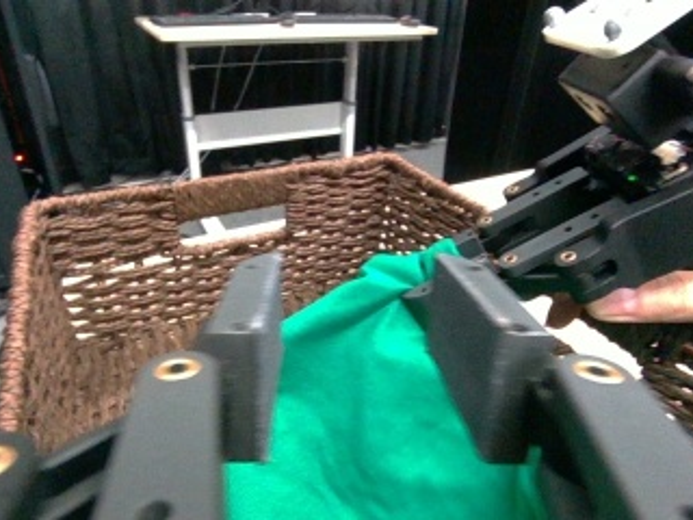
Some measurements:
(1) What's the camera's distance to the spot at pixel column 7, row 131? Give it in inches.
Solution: It's 51.3 inches away.
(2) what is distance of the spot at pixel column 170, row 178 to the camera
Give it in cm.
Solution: About 230.5 centimetres from the camera.
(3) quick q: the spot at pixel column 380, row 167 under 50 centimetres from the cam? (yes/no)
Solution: yes
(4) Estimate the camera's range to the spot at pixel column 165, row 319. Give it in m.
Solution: Looks like 0.352 metres.
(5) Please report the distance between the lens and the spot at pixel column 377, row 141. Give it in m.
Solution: It's roughly 2.810 metres from the lens.
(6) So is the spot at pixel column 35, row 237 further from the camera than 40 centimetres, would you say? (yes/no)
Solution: no
